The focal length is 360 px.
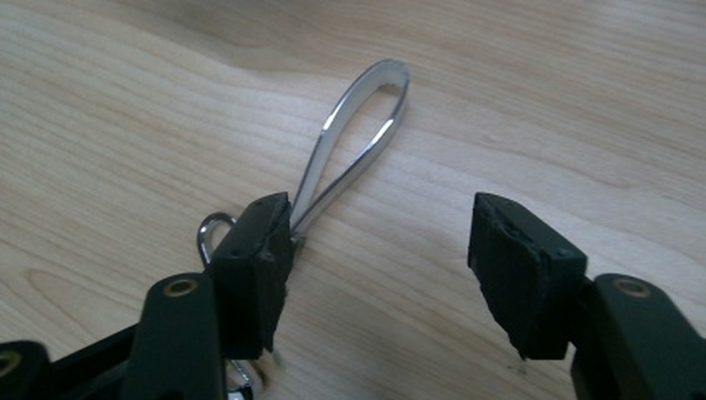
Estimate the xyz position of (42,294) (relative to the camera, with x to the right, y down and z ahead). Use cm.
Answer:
(-13.0, 4.0, 15.0)

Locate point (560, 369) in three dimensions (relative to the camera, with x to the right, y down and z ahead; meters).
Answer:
(0.072, 0.058, 0.124)

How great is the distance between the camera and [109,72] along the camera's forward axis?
6.48 inches

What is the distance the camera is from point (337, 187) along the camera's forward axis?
14.1cm

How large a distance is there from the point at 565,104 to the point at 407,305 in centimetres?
9.8

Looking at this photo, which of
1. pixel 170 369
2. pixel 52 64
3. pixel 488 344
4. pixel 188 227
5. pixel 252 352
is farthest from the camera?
pixel 52 64

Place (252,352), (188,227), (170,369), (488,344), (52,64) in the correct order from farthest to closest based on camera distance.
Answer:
(52,64) > (188,227) > (488,344) > (252,352) > (170,369)

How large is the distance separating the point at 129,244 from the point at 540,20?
0.192 m

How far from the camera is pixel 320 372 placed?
0.436ft

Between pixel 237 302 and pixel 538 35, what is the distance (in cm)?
14.9

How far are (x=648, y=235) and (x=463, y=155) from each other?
0.229 ft

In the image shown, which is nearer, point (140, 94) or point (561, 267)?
point (561, 267)

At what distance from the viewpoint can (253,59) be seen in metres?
0.157

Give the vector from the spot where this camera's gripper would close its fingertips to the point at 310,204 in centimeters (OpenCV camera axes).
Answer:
(-2.5, -0.5, 3.1)

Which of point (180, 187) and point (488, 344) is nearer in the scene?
point (488, 344)

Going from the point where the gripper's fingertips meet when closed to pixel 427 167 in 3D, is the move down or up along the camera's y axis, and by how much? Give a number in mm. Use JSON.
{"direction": "up", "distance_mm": 19}

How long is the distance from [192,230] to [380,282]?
0.079 meters

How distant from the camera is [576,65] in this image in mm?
140

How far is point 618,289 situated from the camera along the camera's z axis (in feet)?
0.211

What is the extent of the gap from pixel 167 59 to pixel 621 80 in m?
0.189

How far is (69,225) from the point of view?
15.4cm

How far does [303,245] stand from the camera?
14.1 cm

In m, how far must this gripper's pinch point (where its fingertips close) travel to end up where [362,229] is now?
0.028

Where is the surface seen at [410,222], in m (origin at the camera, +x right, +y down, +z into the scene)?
(0.022, 0.009, 0.138)

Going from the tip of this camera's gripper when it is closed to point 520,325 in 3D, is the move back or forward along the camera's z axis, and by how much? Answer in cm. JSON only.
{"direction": "back", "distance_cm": 3.7}

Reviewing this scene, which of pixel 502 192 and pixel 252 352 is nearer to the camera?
pixel 252 352

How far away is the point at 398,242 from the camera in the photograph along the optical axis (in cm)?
13.7
